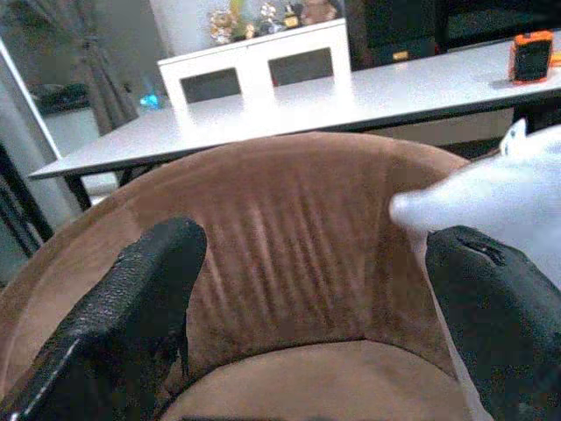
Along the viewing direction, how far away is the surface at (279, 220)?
roughly 638 mm
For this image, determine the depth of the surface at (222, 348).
roughly 669 mm
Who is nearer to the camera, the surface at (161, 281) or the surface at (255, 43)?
the surface at (161, 281)
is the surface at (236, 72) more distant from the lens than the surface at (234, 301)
yes
